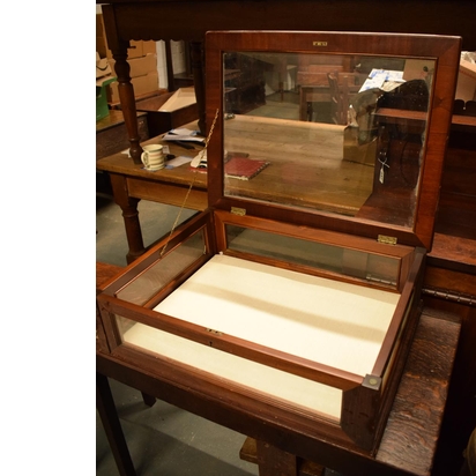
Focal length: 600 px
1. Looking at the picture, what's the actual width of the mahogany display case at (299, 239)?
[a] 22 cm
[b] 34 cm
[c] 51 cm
c
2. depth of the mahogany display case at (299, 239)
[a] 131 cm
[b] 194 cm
a
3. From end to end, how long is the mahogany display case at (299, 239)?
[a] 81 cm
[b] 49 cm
a
